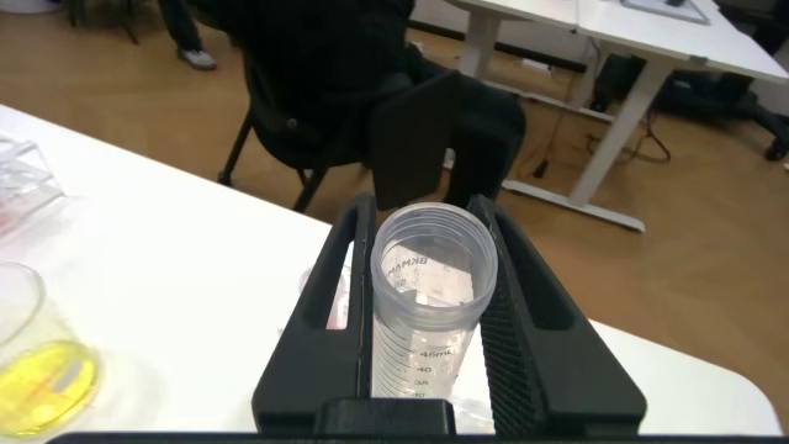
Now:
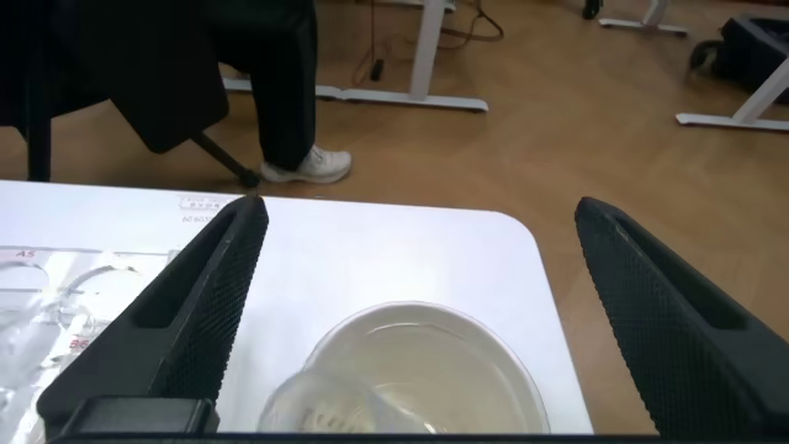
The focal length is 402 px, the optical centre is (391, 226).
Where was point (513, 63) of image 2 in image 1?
[677, 190]
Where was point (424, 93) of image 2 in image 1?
[584, 201]
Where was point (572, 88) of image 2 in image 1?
[741, 229]
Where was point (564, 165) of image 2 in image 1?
[719, 308]
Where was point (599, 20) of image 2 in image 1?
[784, 164]
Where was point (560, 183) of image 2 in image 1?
[713, 325]
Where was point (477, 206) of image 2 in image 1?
[620, 323]
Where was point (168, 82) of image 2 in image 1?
[411, 164]
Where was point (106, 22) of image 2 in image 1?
[397, 122]
